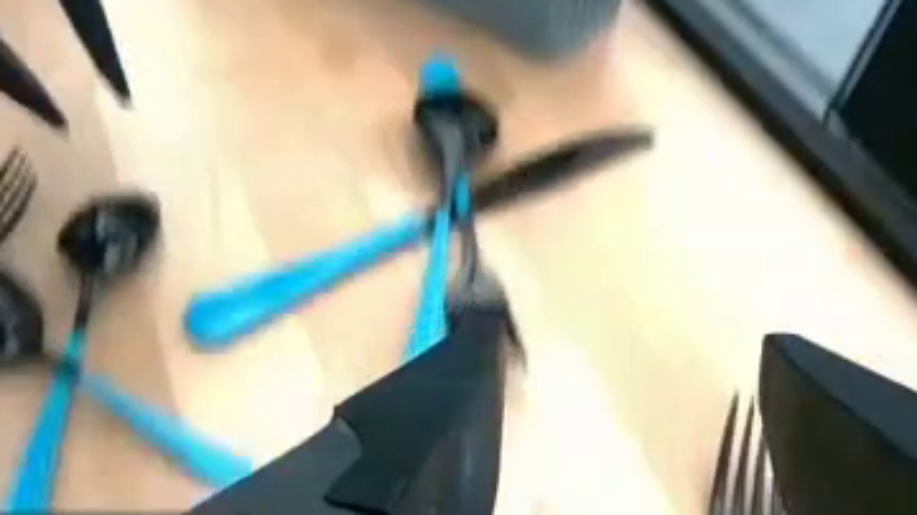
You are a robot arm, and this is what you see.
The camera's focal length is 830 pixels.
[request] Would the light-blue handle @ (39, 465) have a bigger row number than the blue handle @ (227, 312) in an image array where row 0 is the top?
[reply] yes
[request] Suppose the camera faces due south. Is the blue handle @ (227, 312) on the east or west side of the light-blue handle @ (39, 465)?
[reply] west
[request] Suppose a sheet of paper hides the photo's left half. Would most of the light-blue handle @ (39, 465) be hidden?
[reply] yes
